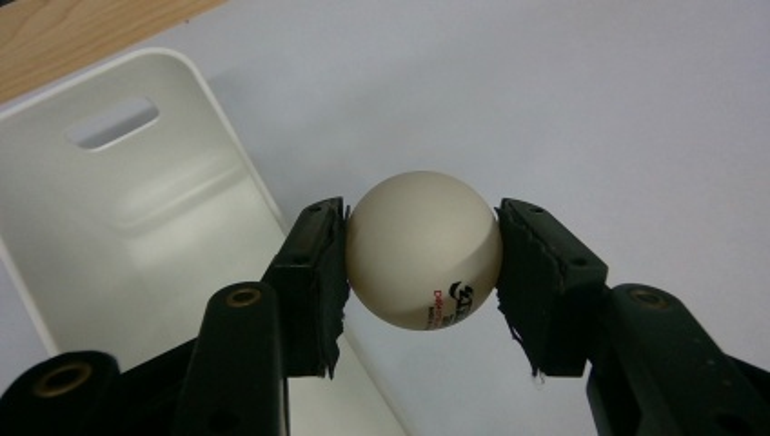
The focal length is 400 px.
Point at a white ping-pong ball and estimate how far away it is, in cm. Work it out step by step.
Pixel: (405, 271)
Edges: (347, 250), (500, 250)
Apparent size = 500 − 347 = 153 px
Real size ≈ 3.6 cm
Distance from the camera = focal length × real size / apparent size = 400 × 3.6 / 153 = 9.4 cm
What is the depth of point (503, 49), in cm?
28.8
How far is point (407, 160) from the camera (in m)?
0.26
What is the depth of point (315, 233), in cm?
8.7
